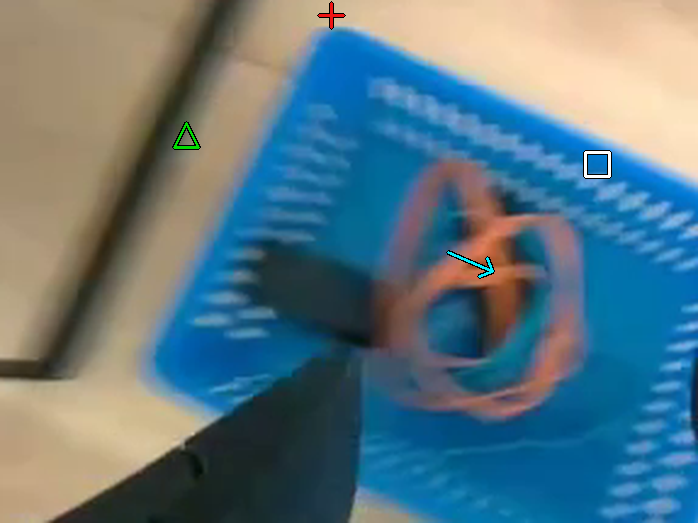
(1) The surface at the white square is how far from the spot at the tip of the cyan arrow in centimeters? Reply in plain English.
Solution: That's roughly 4.9 cm.
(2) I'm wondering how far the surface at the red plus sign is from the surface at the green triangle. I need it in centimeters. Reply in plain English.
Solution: It comes to 6.9 cm.
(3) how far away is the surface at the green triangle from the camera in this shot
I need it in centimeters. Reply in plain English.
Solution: Around 29.1 cm.
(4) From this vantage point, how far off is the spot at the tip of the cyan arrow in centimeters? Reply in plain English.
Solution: About 24.8 cm.
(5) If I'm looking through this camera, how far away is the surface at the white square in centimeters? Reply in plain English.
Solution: I'd estimate 22.2 cm.
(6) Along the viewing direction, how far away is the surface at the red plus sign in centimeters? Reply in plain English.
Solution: Roughly 29.4 cm from the viewpoint.
